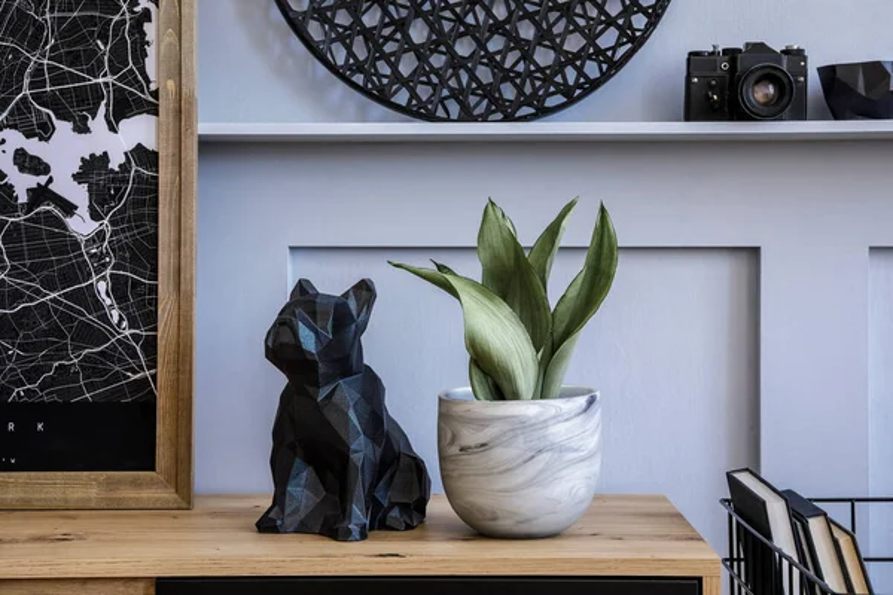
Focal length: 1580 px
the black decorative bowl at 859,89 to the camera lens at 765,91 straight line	0.3 ft
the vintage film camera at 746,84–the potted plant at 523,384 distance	1.4 ft
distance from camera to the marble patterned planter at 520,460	5.1 ft
